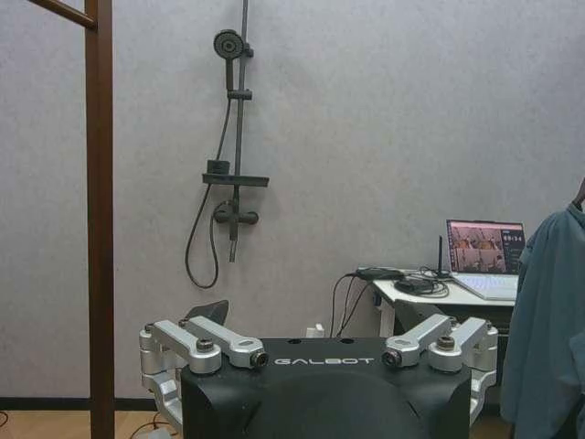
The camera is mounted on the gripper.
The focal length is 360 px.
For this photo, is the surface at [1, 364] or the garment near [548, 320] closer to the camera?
garment near [548, 320]
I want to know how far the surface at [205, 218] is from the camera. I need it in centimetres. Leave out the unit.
164.4
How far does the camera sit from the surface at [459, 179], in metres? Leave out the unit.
1.705
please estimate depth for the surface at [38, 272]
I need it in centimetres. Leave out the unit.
162.8
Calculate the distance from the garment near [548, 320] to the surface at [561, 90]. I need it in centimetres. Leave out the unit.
134.6
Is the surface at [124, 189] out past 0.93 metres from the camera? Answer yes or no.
Yes.
